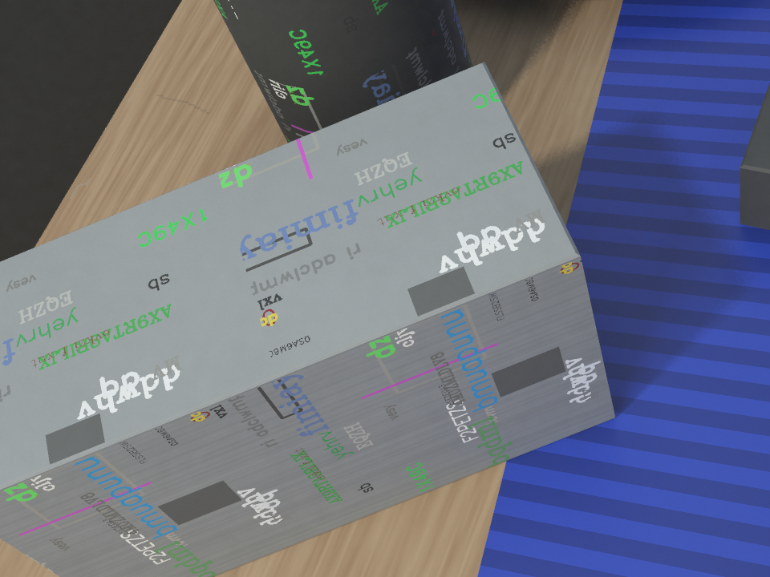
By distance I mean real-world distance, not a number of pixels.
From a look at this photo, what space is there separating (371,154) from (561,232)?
55mm

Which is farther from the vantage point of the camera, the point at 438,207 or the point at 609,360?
the point at 609,360

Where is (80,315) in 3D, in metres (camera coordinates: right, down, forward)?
(-0.076, 0.007, 0.298)

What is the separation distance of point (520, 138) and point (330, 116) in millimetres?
98

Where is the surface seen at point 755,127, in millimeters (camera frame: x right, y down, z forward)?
(108, -47, 348)

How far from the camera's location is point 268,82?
0.373 m

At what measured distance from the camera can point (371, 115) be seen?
308mm

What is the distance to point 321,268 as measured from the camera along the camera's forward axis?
0.942 ft

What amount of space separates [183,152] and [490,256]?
19.7cm

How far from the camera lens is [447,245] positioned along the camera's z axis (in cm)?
28.1

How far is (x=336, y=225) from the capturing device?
0.960 ft

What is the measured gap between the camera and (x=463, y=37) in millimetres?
395

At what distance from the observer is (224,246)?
0.978 feet

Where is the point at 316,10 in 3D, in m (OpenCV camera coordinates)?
(-0.019, -0.078, 0.335)

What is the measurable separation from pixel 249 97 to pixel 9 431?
0.197 meters

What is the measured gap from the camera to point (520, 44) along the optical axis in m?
0.428

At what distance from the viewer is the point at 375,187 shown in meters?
0.296

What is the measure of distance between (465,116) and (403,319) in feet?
0.192

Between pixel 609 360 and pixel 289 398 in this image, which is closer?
pixel 289 398

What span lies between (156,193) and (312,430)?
0.543 feet
